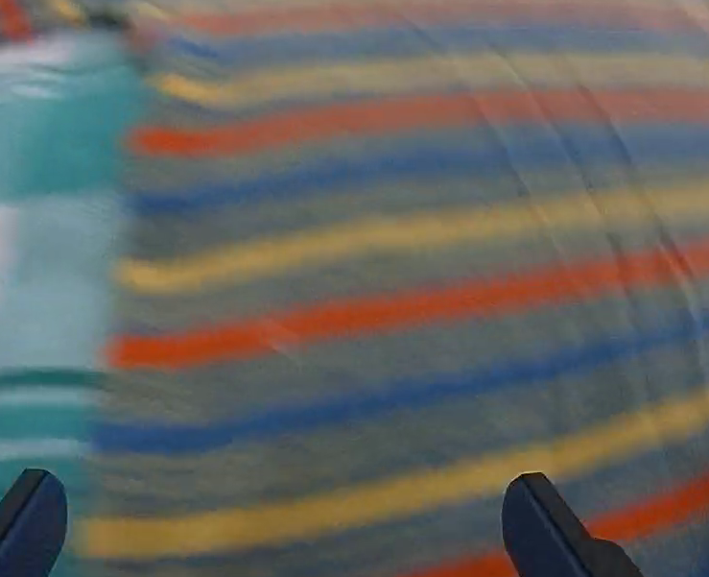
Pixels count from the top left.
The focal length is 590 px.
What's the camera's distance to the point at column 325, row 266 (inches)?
7.7 inches
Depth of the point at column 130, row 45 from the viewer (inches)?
10.5 inches
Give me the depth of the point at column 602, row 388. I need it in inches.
6.9 inches
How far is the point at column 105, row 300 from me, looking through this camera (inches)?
7.3 inches
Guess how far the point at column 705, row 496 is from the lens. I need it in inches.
6.1 inches
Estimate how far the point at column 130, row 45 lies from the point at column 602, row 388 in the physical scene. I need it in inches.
10.3 inches
